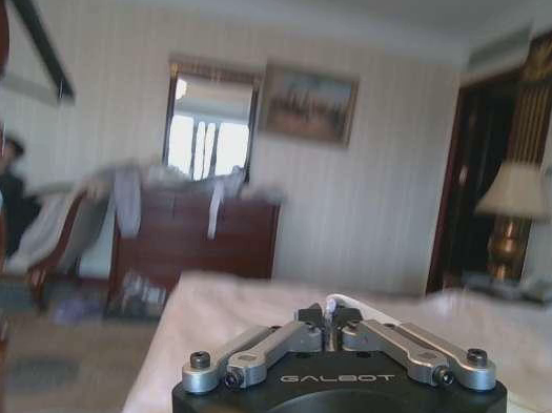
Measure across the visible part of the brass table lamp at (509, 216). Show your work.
Real size ≈ 63.9 cm
Endpoints: (489, 258), (535, 165)
Size in the image = √((535 − 489)² + (258 − 165)²) = 104 px
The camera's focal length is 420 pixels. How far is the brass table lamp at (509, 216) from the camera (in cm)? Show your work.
Depth = focal length × real size / size in the image = 420 × 63.9 / 104 = 258.1 cm
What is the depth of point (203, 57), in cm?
337.0
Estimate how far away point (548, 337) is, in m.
1.34
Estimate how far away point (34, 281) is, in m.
2.61
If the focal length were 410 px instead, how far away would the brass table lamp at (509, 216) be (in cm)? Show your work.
Depth = focal length × real size / size in the image = 410 × 63.9 / 104 = 251.9 cm
